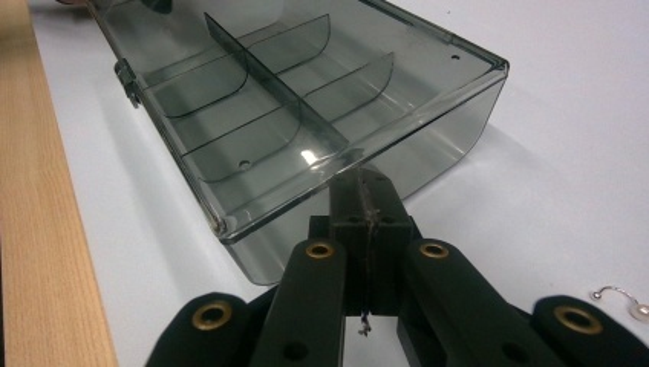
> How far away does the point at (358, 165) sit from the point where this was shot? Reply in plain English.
From the viewpoint of this photo, the point at (358, 165) is 9.1 centimetres away.
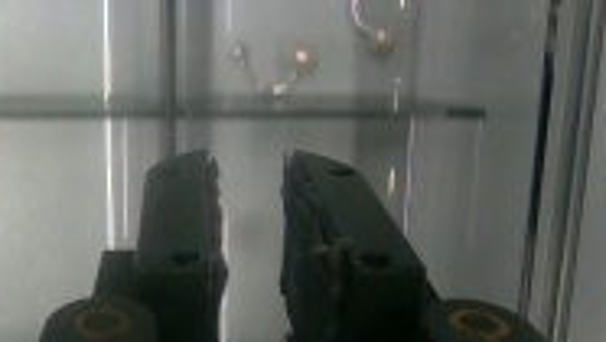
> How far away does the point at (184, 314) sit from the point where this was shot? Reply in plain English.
From the viewpoint of this photo, the point at (184, 314) is 7.5 centimetres away.
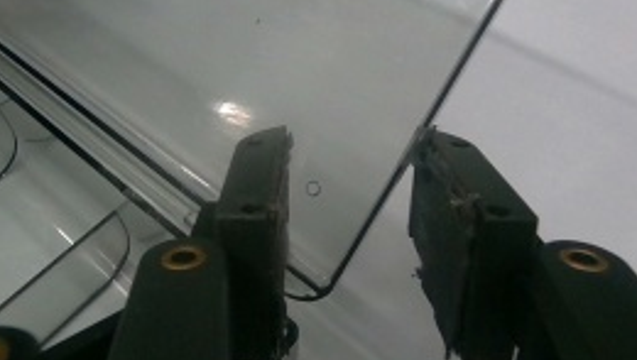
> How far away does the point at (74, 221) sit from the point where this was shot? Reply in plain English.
From the viewpoint of this photo, the point at (74, 221) is 16.2 centimetres away.
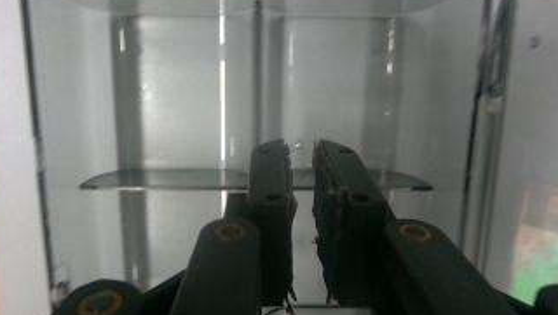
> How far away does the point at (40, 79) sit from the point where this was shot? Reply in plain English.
From the viewpoint of this photo, the point at (40, 79) is 10.0 centimetres away.
